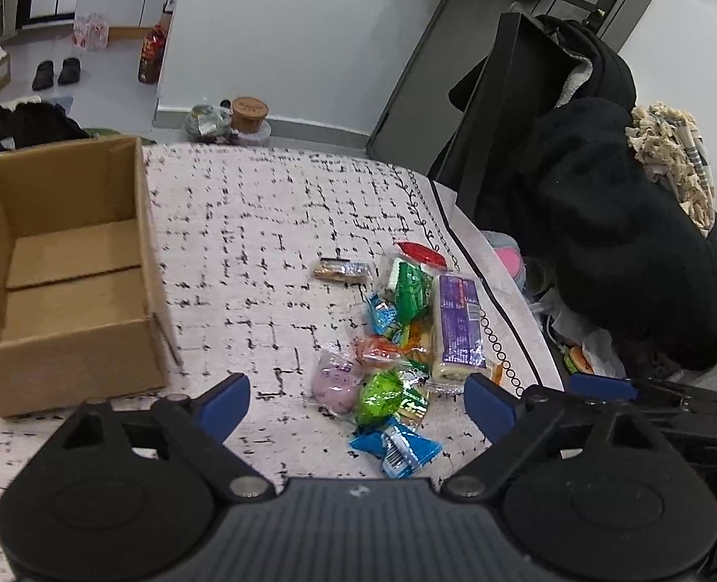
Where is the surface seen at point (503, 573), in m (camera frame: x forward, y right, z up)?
(0.038, 0.020, -0.040)

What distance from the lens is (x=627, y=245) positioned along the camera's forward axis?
0.38 metres

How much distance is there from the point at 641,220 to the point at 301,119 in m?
1.35

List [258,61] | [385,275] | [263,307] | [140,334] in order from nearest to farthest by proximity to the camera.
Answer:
1. [140,334]
2. [263,307]
3. [385,275]
4. [258,61]

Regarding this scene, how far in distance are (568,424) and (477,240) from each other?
0.41m

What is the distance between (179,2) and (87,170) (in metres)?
1.09

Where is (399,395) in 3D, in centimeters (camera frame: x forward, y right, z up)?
(27.7, 3.2, -8.1)

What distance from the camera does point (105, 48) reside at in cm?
143.6

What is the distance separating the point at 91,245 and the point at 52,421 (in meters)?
0.18

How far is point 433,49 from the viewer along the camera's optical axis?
46.61 inches

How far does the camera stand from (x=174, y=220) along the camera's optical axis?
1.158 feet

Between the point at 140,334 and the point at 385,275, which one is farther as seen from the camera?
the point at 385,275

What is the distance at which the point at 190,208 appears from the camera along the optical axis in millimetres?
370

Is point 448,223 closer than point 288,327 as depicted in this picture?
No

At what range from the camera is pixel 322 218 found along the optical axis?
1.370ft

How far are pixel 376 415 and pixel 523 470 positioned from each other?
202 mm

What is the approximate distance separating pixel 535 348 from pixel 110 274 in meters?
0.44

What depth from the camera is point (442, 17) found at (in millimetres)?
1116

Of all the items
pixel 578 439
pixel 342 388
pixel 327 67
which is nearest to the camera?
pixel 578 439

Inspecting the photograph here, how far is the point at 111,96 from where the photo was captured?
3.920 ft

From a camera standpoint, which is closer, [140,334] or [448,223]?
[140,334]

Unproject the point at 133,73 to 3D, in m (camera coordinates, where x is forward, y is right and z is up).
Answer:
(1.346, -1.105, 1.067)

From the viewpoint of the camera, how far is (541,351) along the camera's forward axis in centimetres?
38.4
